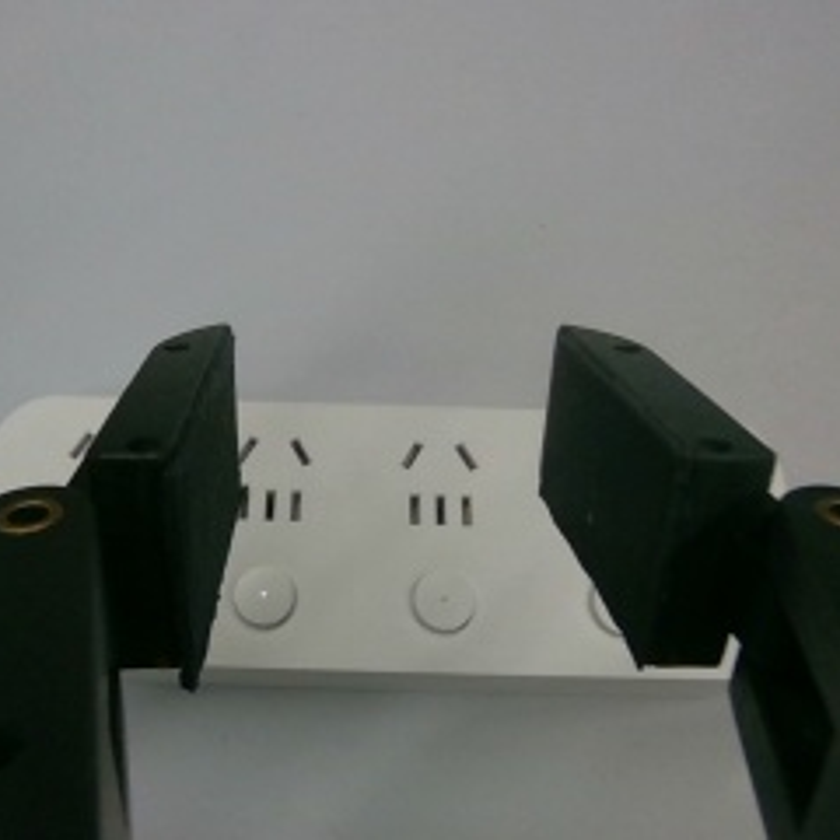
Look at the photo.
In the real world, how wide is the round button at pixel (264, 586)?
About 14 millimetres.

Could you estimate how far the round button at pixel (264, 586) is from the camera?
About 179 millimetres.

